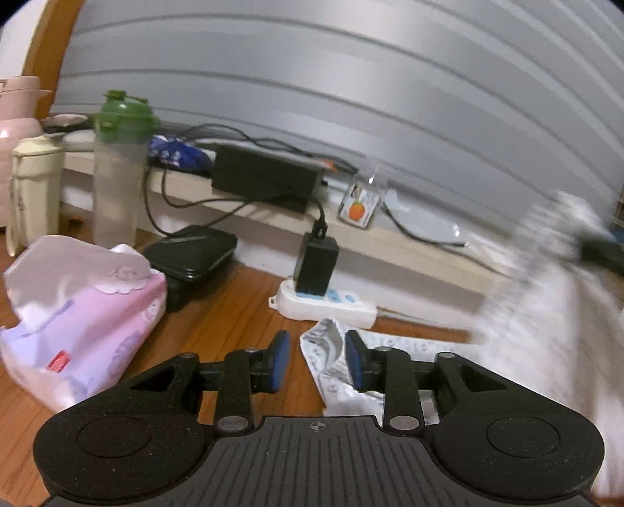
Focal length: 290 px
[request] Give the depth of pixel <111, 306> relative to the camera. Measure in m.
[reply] 0.177 metres
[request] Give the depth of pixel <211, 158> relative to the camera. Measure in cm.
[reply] 36.7 centimetres
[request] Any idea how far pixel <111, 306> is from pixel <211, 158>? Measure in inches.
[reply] 10.3 inches
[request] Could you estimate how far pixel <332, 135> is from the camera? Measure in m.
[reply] 0.422 metres
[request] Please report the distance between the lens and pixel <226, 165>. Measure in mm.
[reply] 328 millimetres
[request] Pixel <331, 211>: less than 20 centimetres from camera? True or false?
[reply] False
